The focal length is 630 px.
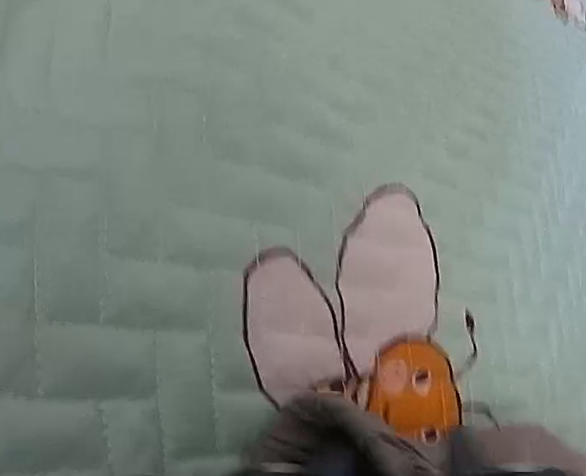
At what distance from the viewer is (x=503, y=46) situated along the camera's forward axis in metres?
0.325

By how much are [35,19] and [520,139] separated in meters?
0.248

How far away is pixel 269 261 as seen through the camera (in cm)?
16.8

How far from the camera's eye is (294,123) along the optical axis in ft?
0.621

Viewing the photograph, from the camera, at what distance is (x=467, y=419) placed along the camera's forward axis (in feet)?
0.703

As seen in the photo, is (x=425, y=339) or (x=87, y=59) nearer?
(x=87, y=59)

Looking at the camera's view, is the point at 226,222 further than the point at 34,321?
Yes

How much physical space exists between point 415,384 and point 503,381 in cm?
6.0

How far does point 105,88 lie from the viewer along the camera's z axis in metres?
0.144

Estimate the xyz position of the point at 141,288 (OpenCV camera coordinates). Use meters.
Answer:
(-0.034, 0.011, 0.139)

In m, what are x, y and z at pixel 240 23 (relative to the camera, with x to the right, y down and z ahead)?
(-0.017, -0.065, 0.183)

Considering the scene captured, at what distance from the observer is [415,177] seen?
9.02 inches

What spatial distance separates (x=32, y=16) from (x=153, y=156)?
4.6 cm

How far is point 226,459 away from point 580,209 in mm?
286

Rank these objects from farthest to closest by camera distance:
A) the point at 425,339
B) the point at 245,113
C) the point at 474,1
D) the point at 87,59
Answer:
the point at 474,1 > the point at 425,339 > the point at 245,113 > the point at 87,59

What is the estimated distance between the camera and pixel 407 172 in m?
0.226

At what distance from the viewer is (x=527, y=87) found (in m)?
0.334

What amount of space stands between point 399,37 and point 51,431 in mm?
200

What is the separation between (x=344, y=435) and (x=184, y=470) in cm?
3.7

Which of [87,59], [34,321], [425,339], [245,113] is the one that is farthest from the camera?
[425,339]

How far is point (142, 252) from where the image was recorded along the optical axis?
142 mm

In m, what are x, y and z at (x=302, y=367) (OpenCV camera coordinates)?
(0.002, 0.035, 0.166)

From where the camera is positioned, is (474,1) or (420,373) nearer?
(420,373)
